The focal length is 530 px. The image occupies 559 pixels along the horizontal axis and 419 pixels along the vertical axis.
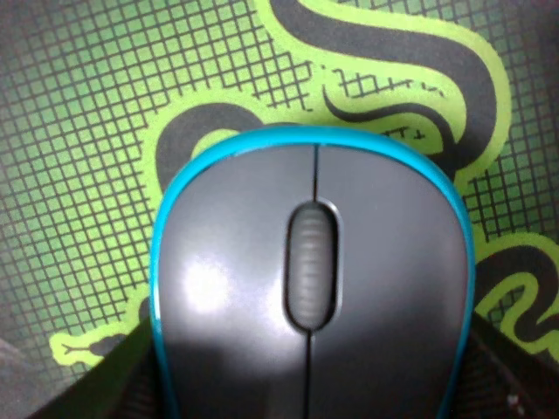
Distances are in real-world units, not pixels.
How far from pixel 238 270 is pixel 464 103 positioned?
0.249 feet

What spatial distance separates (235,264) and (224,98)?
0.189 feet

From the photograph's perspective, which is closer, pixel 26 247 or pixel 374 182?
pixel 374 182

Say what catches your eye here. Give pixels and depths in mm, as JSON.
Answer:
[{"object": "mouse", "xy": [311, 279], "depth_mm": 87}]

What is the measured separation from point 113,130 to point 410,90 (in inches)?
2.95

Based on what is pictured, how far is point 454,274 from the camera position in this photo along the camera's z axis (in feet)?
0.293

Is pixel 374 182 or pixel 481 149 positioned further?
pixel 481 149

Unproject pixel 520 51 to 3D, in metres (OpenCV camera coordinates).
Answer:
(0.056, -0.038, 0.128)

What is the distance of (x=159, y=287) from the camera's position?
93 mm

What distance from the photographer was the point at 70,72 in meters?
0.132

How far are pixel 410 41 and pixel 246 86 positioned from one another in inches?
1.62

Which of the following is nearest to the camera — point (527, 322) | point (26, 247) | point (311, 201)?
point (311, 201)

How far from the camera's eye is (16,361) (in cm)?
15.1

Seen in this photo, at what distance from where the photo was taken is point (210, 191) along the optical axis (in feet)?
0.295

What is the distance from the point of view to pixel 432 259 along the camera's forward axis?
8.9 centimetres

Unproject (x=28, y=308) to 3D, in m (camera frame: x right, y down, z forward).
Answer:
(-0.071, 0.026, 0.147)

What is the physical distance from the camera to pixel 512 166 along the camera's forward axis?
134 millimetres

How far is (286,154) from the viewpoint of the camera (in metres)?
0.087
